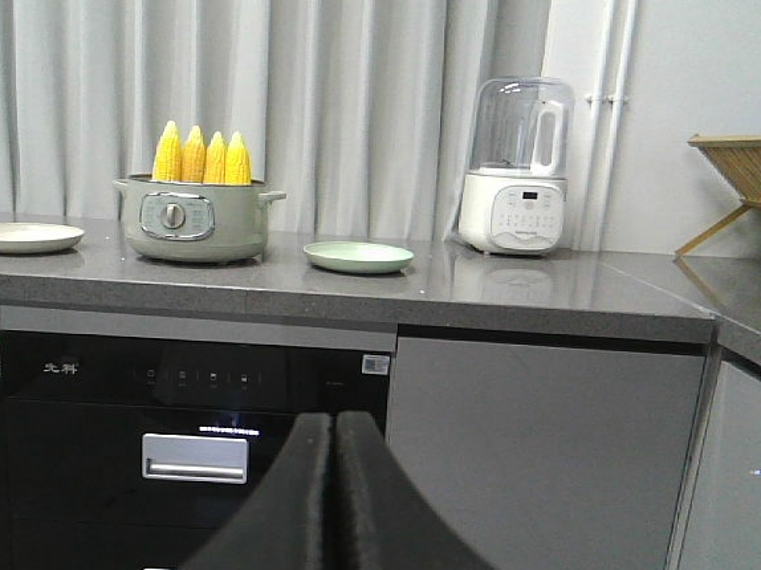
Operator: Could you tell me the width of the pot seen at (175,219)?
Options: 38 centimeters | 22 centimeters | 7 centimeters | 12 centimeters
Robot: 12 centimeters
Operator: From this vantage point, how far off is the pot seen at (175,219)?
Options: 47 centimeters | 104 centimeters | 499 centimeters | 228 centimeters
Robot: 104 centimeters
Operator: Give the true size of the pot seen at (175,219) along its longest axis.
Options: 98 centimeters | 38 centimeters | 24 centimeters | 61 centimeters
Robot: 24 centimeters
